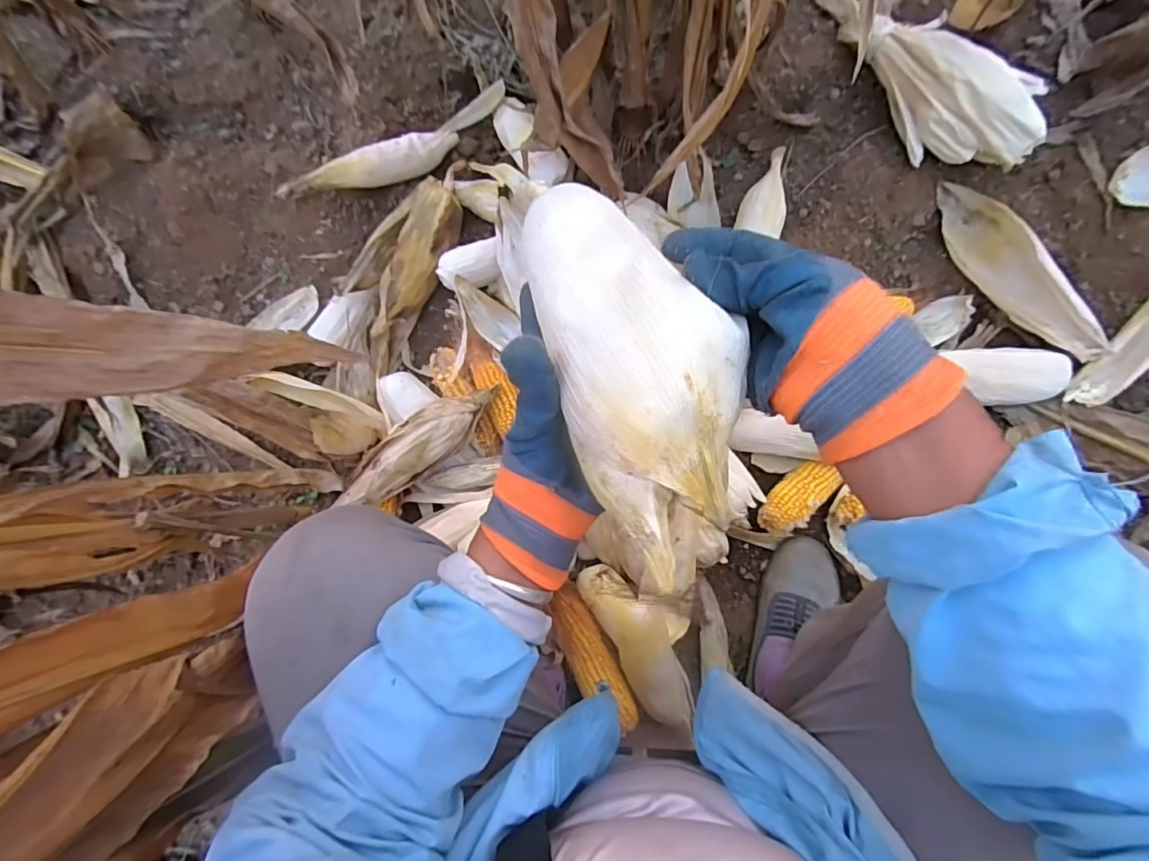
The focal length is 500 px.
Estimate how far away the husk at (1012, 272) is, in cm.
61.2
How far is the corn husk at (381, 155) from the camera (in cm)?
70.6
